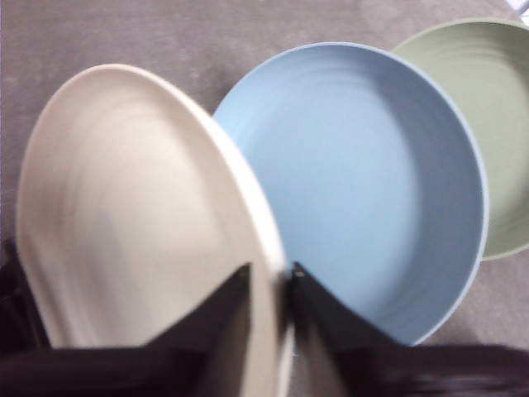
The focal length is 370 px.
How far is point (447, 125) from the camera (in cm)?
19.7
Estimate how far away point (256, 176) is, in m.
0.288
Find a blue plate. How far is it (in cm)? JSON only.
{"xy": [362, 155], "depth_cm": 24.3}
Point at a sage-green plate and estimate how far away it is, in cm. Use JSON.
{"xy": [476, 58], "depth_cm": 30.9}
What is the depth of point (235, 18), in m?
0.455
